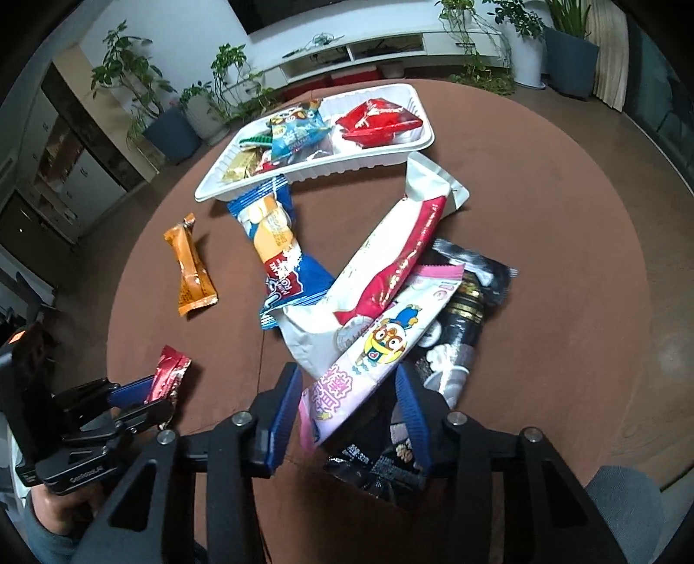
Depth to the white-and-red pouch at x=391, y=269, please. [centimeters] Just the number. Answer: 13.0
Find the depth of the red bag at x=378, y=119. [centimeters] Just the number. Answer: 20.5
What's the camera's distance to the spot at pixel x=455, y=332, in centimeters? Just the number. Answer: 12.0
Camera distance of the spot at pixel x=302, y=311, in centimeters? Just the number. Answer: 14.4
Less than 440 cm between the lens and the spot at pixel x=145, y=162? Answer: yep
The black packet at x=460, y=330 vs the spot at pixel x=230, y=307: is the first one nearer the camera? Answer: yep
